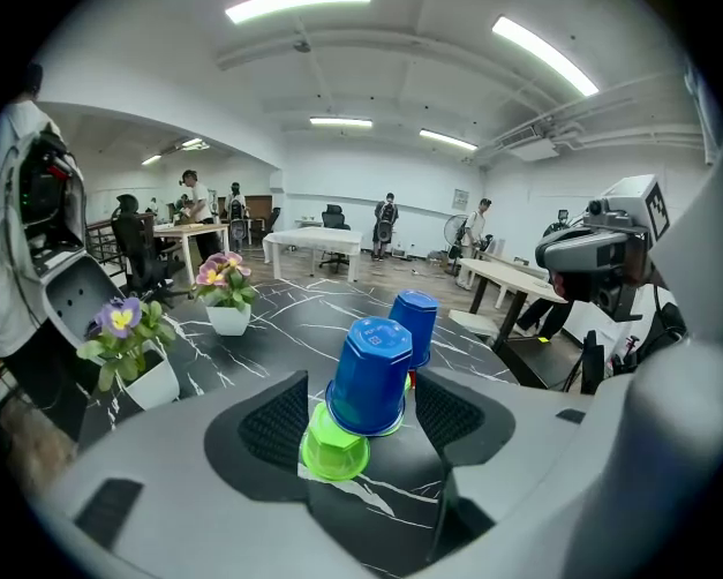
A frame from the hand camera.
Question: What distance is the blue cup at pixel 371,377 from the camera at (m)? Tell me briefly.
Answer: Estimated at 0.11m.

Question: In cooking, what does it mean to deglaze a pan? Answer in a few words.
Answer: Loosening browned bits with liquid

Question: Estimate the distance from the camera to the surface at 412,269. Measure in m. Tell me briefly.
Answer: It's 3.89m away.

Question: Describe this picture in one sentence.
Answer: A robot gripper is at a black marble-patterned table with plastic cups and two potted flowers, in a white-walled room where several people are standing.

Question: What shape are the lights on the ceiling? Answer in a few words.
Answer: Long, thin strips

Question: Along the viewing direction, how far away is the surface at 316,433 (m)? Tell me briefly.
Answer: It's roughly 0.11m from the lens.

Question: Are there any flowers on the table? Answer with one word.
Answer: Yes

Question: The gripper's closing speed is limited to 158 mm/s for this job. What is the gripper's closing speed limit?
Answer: The gripper's closing speed is limited to 158 mm/s.

